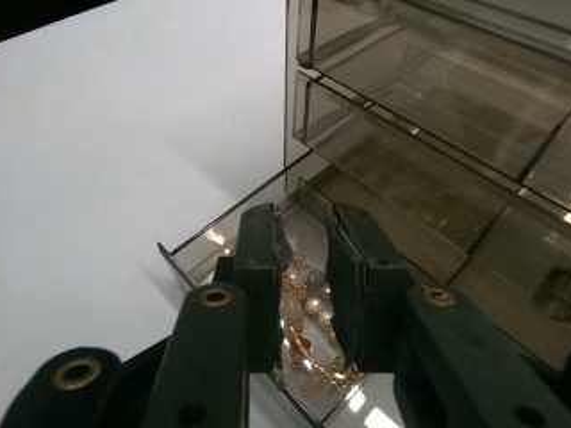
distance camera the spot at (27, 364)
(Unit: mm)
140

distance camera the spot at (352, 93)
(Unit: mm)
124

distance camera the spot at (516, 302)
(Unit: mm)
121

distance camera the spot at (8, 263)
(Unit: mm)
166

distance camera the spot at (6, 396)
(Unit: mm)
134

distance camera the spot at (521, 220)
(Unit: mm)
102

